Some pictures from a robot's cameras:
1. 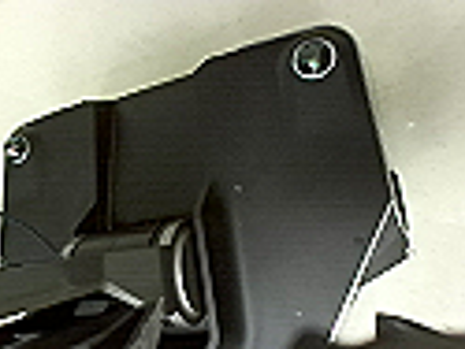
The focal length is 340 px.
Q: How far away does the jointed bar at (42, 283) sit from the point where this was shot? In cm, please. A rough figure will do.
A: 26 cm
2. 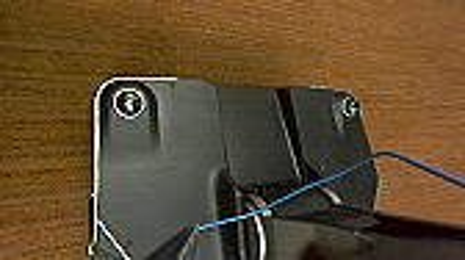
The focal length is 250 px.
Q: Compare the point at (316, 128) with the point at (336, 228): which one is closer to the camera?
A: the point at (336, 228)
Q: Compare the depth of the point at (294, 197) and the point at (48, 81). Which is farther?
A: the point at (48, 81)
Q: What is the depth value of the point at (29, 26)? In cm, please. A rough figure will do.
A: 65 cm
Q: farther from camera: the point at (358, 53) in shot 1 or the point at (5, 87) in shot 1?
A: the point at (5, 87) in shot 1
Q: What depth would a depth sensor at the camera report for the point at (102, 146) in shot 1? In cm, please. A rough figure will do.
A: 56 cm
